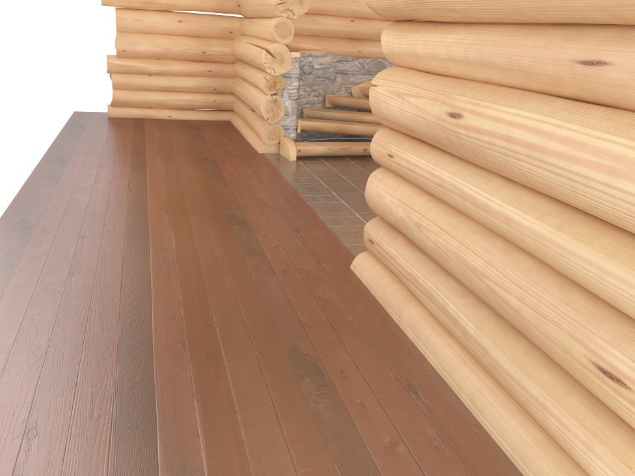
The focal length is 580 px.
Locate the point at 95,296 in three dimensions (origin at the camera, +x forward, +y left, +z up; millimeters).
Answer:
(4031, 1546, -406)

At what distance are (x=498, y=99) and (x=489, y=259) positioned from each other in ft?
2.70

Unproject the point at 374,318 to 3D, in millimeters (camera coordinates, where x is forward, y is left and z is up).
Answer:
(3993, -394, -556)

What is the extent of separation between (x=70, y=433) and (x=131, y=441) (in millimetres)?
297

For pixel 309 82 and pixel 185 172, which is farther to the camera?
pixel 309 82

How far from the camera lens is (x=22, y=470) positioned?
247cm

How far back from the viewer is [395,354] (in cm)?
356

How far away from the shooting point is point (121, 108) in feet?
36.1

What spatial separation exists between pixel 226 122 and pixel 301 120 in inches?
110

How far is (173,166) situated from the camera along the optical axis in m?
7.71

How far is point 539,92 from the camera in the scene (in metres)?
2.86

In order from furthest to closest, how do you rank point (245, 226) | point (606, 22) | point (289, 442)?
point (245, 226) > point (289, 442) > point (606, 22)

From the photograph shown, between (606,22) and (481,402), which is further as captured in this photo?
(481,402)

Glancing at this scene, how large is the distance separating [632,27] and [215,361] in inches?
104

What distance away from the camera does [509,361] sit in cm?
287

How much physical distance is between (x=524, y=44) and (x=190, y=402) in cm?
246

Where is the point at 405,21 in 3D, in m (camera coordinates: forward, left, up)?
(4.29, -0.66, 1.61)

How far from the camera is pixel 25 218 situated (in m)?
5.43

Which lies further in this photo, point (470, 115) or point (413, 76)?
point (413, 76)

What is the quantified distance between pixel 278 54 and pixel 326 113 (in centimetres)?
153

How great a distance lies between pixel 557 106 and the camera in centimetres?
256

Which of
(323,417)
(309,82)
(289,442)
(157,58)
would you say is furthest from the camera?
(157,58)

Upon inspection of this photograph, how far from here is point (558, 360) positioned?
2525 mm
